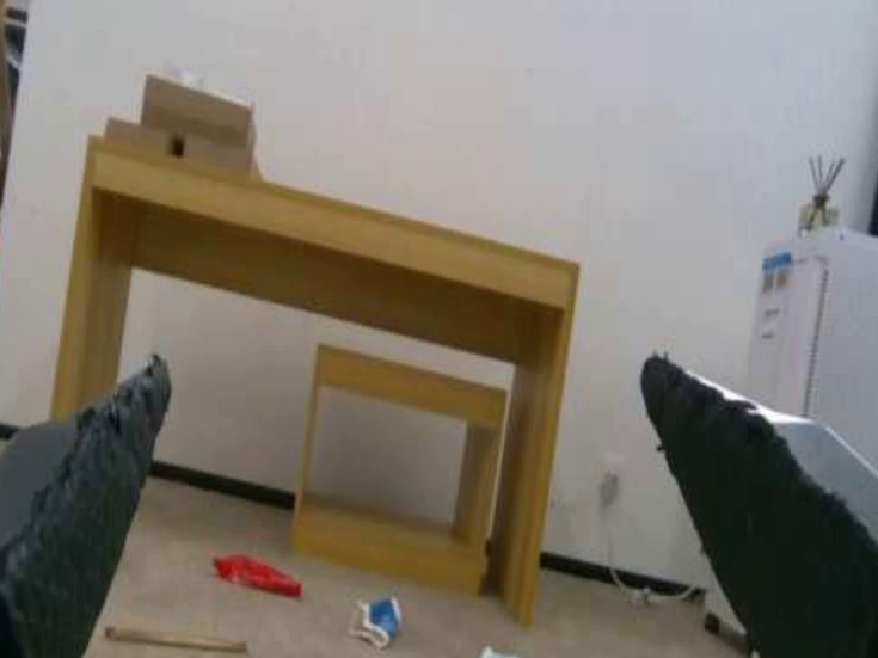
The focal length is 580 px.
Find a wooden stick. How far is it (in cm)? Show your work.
Location: (128, 635)
Opposite edges: (105, 632), (247, 648)
Span in the image = √((247 - 105)² + (648 - 632)²) = 143 px
Actual span ≈ 25.4 cm
Distance from the camera = focal length × actual span / span in the image = 580 × 25.4 / 143 = 103.0 cm
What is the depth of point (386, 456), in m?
2.18
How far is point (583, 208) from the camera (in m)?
2.22
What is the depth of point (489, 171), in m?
2.19
